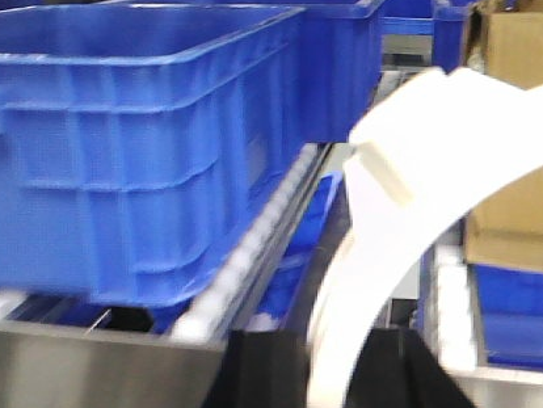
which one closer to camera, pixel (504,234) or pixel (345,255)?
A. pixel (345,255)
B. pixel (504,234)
A.
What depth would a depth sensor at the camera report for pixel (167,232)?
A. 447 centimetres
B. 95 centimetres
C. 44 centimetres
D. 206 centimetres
C.
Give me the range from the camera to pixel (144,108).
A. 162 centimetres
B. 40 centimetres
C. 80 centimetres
B.
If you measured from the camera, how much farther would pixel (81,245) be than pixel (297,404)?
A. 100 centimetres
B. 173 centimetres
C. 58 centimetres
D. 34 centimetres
D.
